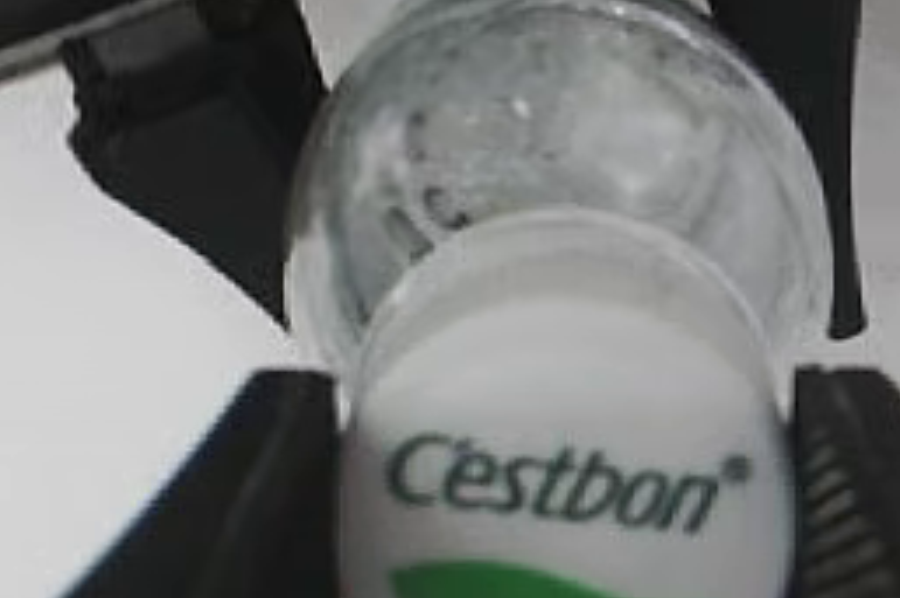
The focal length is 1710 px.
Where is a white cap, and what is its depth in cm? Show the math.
Position in the image: (565, 494)
Opposite edges: (341, 475), (789, 475)
Size in the image = 789 - 341 = 448 px
Physical size ≈ 2.9 cm
Depth = focal length * physical size / size in the image = 1710 * 2.9 / 448 = 11.1 cm
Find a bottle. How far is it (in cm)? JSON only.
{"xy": [558, 232], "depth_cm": 12.3}
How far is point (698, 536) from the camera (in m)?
0.11
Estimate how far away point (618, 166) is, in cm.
15.9
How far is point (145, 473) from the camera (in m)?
0.30
